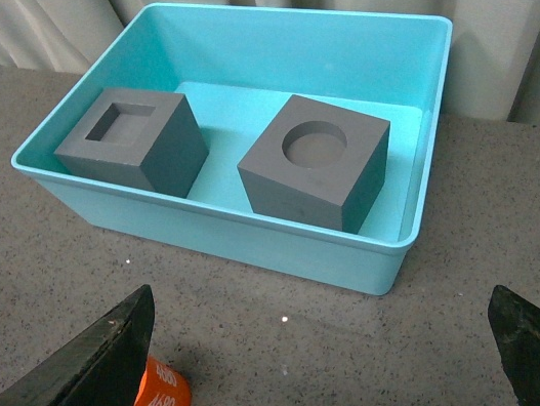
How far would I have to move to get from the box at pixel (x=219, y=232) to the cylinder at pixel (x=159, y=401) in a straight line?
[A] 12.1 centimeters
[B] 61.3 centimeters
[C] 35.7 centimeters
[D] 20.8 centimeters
A
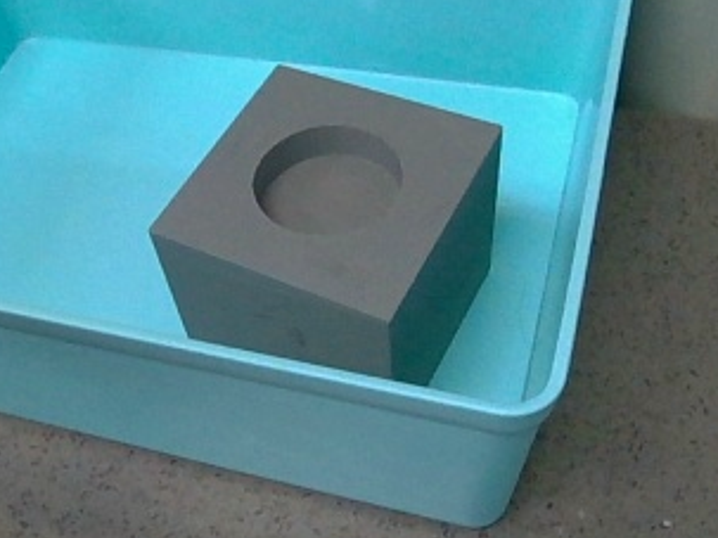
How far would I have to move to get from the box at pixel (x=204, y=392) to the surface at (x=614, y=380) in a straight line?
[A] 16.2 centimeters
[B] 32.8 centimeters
A
